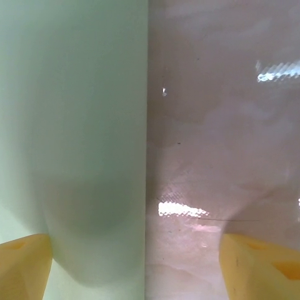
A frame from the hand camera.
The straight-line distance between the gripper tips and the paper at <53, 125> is 0.054 m.
